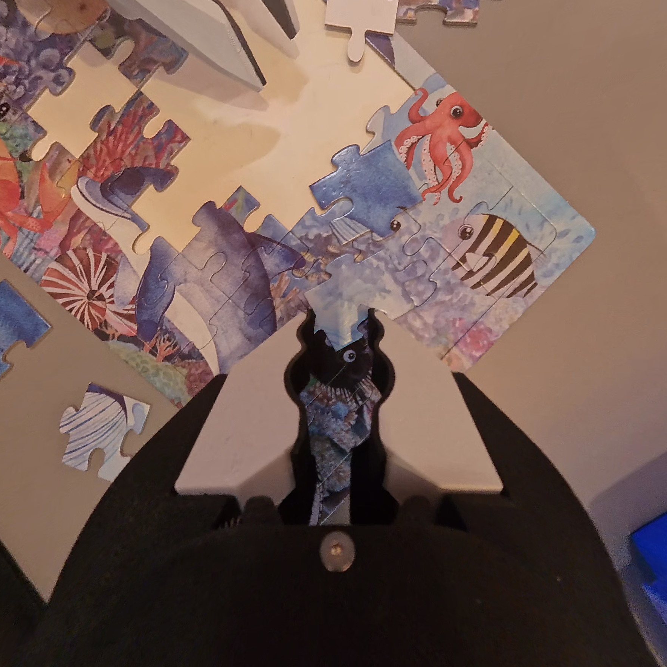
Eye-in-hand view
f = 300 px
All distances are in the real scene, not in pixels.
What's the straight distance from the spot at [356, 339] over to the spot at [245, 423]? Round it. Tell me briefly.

Somewhere around 9 cm.

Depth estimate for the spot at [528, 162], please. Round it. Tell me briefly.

15 cm, roughly.

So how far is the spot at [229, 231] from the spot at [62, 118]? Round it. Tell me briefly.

Close to 10 cm.

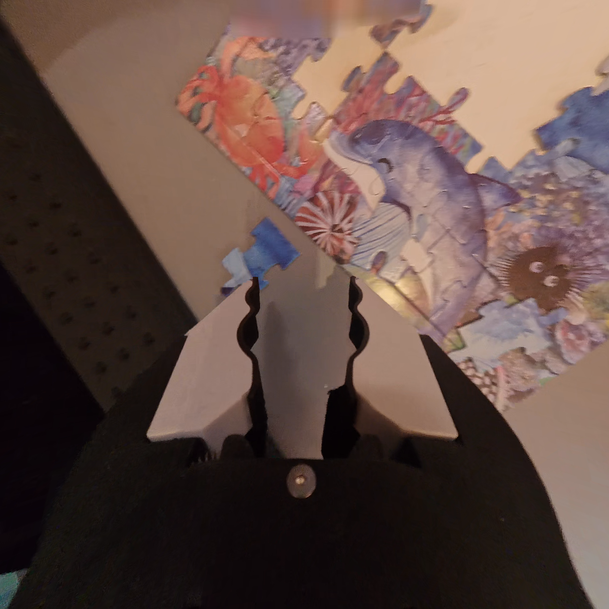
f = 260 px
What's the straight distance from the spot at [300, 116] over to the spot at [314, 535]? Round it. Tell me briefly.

Somewhere around 20 cm.

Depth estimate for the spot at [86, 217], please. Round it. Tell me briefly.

17 cm, roughly.

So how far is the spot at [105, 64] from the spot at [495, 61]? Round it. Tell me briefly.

Close to 24 cm.

